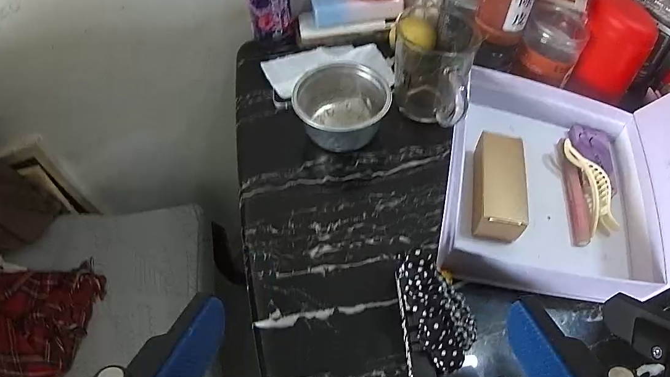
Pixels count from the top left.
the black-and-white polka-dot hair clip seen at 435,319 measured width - 4.9 cm.
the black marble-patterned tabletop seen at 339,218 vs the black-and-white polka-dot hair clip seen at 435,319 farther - The black marble-patterned tabletop.
